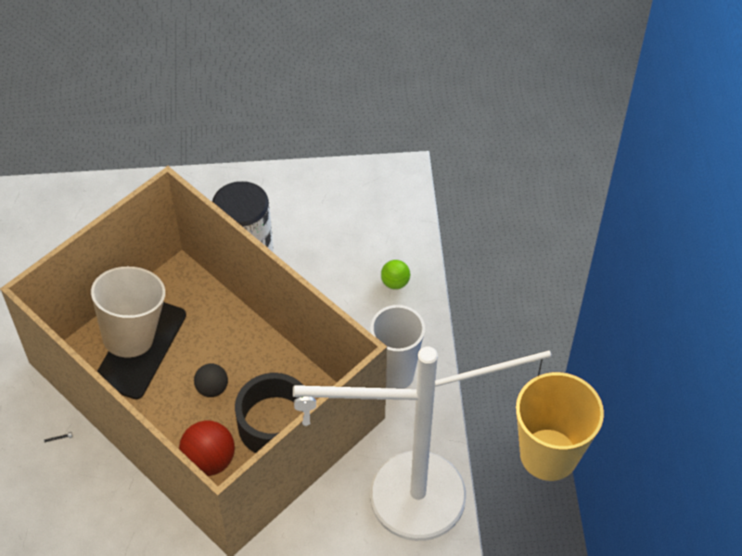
Input: Any idea how far the cup seen at (556, 423) is from the point at (465, 337)?
Output: 1.19 m
Input: How far from the camera would you say the ball seen at (395, 274) is?
Output: 1.79 m
Input: Tell me the distance between the point at (67, 64) and the ball seen at (395, 274).
Output: 1.56 m
Input: i need the depth for the cup seen at (556, 423)
Output: 1.50 m
Input: The point at (284, 335) from the point at (456, 300), distance?
Output: 1.00 m
Input: Next: the point at (494, 183) or the point at (284, 335), which is closer to the camera?
Output: the point at (284, 335)
Input: i need the depth for the point at (58, 347)
Output: 1.58 m
